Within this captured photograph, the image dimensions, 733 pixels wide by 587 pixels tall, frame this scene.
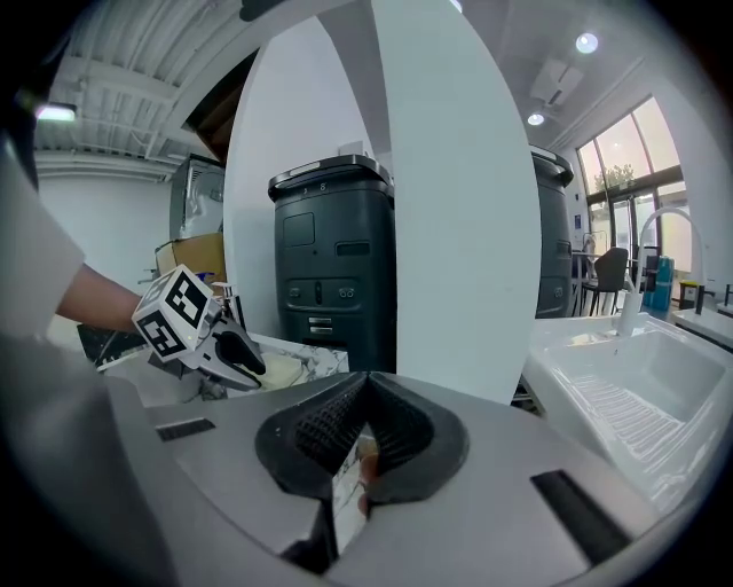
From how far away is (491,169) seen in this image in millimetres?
176

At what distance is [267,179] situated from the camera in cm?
80.2

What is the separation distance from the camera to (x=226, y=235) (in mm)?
675

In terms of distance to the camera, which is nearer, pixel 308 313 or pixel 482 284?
pixel 482 284

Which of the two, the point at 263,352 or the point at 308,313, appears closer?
the point at 263,352

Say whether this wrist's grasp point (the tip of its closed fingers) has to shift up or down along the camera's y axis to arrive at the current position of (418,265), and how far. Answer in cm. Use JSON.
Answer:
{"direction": "up", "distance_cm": 8.4}

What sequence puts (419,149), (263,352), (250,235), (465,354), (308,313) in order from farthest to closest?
1. (250,235)
2. (308,313)
3. (263,352)
4. (465,354)
5. (419,149)

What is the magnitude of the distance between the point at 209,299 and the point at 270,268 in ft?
2.565

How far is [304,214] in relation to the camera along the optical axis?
61.9 centimetres

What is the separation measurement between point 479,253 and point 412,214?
10.4 cm

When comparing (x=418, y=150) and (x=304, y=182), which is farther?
(x=304, y=182)

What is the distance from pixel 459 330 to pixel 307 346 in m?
0.272

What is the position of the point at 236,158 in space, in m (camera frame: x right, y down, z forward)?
(-0.637, -0.625, 0.598)

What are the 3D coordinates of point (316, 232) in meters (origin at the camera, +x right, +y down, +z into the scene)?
(-0.191, -0.207, 0.615)

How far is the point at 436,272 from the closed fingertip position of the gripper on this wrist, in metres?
0.174

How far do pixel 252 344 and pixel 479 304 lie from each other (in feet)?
1.180

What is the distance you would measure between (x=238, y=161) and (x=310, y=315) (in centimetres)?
83.8

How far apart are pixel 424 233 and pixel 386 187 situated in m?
0.493

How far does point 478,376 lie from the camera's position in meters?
0.234

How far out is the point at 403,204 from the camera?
8.75 inches

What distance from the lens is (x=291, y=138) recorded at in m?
0.917

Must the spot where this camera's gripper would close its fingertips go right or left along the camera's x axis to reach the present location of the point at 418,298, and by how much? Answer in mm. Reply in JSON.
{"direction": "right", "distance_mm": 80}

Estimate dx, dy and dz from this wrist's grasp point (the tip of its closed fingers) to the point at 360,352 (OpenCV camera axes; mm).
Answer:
(-23, 202, 548)

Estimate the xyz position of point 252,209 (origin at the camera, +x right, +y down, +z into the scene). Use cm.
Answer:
(-58.8, -40.0, 74.2)

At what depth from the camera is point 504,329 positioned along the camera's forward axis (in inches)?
8.30

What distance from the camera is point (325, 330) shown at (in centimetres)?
67.1

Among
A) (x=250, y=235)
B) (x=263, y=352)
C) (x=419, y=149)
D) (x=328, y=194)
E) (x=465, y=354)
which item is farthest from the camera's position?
(x=250, y=235)
